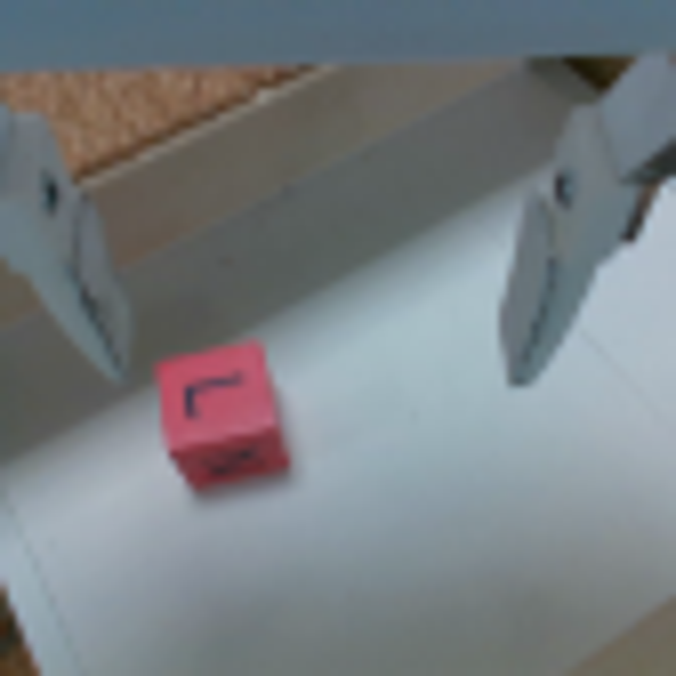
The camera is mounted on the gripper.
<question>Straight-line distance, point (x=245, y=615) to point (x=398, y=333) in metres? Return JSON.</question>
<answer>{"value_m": 0.113}</answer>
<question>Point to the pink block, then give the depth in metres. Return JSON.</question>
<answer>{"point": [229, 414], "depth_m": 0.264}</answer>
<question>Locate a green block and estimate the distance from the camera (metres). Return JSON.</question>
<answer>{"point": null, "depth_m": null}</answer>
